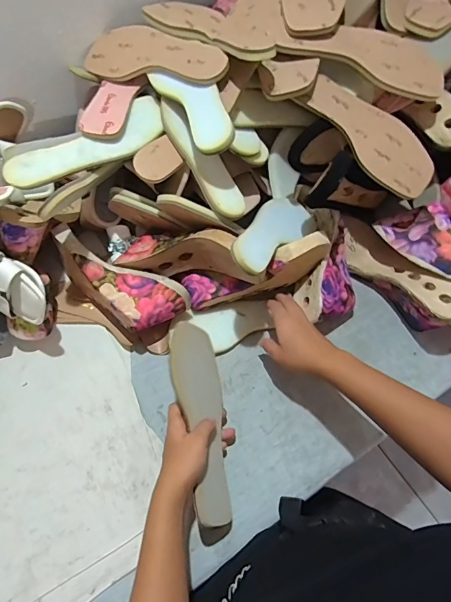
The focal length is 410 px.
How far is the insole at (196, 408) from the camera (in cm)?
51.6
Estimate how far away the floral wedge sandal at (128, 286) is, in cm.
60.5
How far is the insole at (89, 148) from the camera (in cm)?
54.9
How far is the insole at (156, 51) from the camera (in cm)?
57.0
